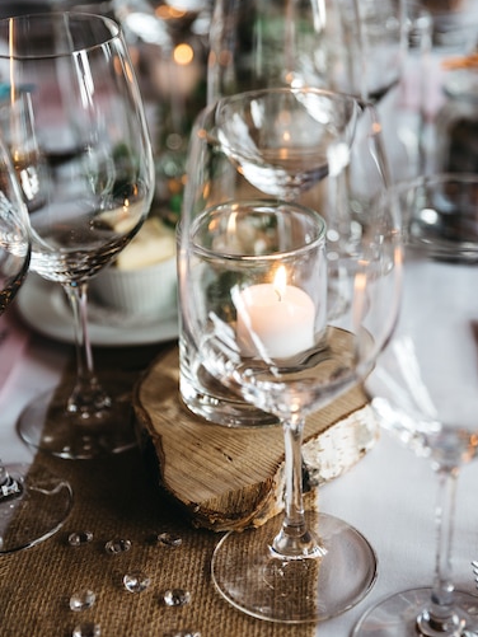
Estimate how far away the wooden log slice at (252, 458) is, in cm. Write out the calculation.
Edge pixels: (140, 427), (378, 427)
Actual span ≈ 17.6 cm
Span in the image = 378 − 140 = 238 px
Focal length ≈ 1010 px
Distance = focal length × actual span / span in the image = 1010 × 17.6 / 238 = 74.7 cm
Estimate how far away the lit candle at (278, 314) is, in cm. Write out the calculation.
Edge pixels: (280, 265), (279, 360)
Actual span ≈ 6.3 cm
Span in the image = √((280 − 279)² + (360 − 265)²) = 95 px
Distance = focal length × actual span / span in the image = 1010 × 6.3 / 95 = 67.0 cm
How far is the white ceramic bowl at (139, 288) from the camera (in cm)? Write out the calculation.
Edge pixels: (91, 297), (177, 284)
Actual span ≈ 8.3 cm
Span in the image = √((177 − 91)² + (297 − 284)²) = 87 px
Distance = focal length × actual span / span in the image = 1010 × 8.3 / 87 = 96.4 cm
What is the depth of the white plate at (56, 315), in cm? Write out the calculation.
Edge pixels: (17, 294), (174, 341)
Actual span ≈ 15.6 cm
Span in the image = √((174 − 17)² + (341 − 294)²) = 164 px
Distance = focal length × actual span / span in the image = 1010 × 15.6 / 164 = 96.1 cm
